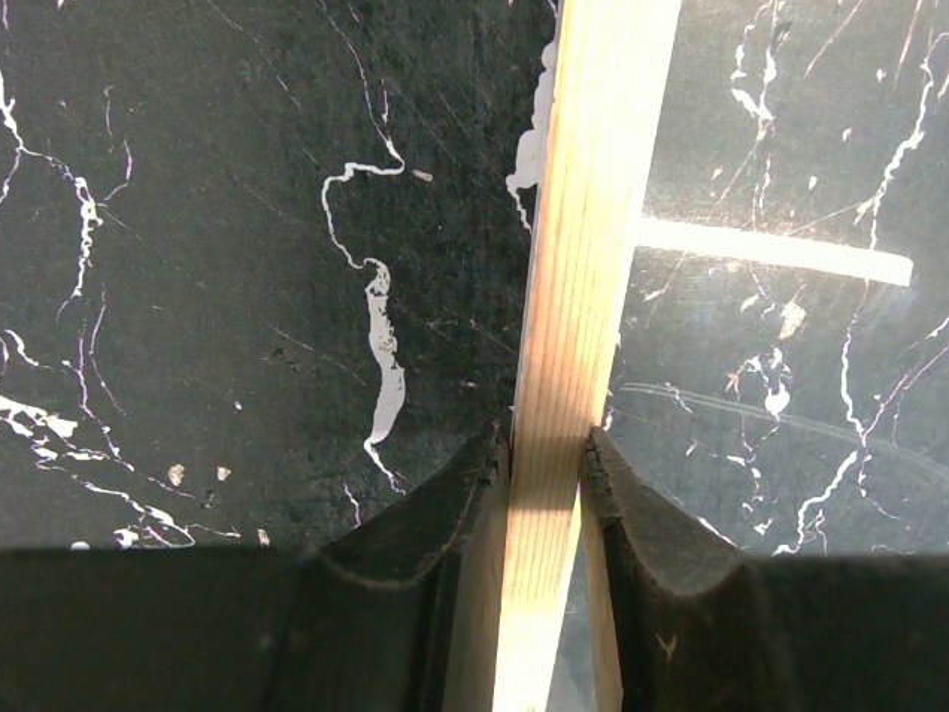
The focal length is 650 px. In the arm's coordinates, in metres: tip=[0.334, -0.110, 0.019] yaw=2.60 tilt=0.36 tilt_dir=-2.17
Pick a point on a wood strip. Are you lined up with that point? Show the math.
Wood strip: pixel (615, 33)
Where the gripper would land: (543, 436)
Offset right in the image ≈ 0.012 m
Offset up in the image ≈ 0.084 m
Image right, in the arm's axes = (cos(yaw), sin(yaw)) = (cos(2.60), sin(2.60)) = (-0.857, 0.516)
Image up, in the arm's axes = (-sin(yaw), cos(yaw)) = (-0.516, -0.857)
Move = offset right × image right + offset up × image up = 0.012 × (-0.857, 0.516) + 0.084 × (-0.516, -0.857) = (-0.054, -0.066) m
New position = tip + move = (0.334, -0.110) + (-0.054, -0.066) = (0.280, -0.176) m
Distance to move = √((-0.054)² + (-0.066)²) = 0.085 m
Lined up (within 0.02 m)? 0.085 ≥ 0.02, so no
